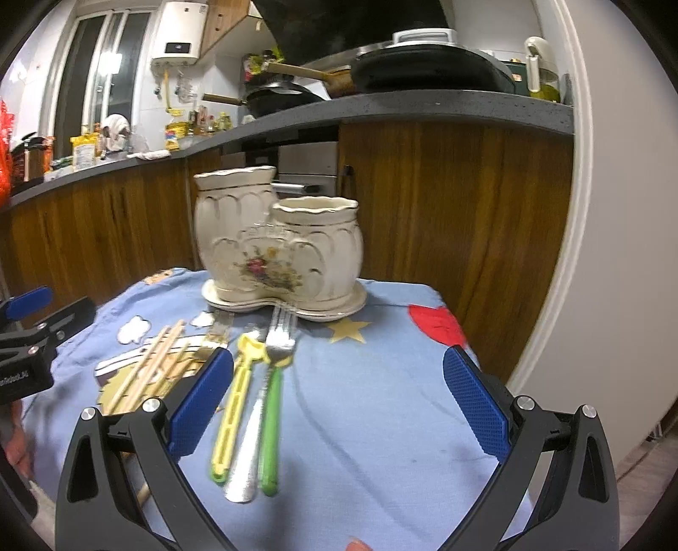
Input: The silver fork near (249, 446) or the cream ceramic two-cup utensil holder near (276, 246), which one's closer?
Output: the silver fork
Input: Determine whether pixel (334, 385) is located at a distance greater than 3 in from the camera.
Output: yes
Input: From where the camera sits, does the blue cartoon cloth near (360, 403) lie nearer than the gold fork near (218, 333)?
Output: yes
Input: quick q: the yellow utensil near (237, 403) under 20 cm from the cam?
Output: yes
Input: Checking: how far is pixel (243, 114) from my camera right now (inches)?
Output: 57.2 in
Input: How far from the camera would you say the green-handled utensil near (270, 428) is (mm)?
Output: 145 mm
